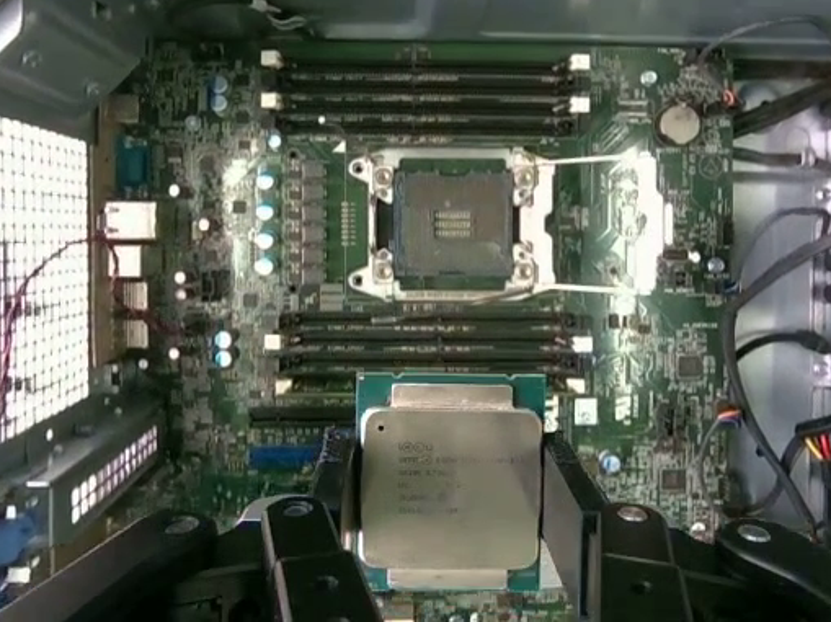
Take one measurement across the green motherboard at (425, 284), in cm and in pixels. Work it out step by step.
Actual span ~ 28.5 cm
Endpoints: (143, 278), (727, 292)
Span in the image = sqrt((727 - 143)**2 + (292 - 278)**2) = 584 px
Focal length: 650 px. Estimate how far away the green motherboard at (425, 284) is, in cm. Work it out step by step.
Distance from the camera = focal length * actual span / span in the image = 650 * 28.5 / 584 = 31.7 cm
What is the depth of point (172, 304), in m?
0.320
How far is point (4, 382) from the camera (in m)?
0.212
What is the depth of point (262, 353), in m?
0.322
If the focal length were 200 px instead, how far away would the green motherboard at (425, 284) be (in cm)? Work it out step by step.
Distance from the camera = focal length * actual span / span in the image = 200 * 28.5 / 584 = 9.8 cm
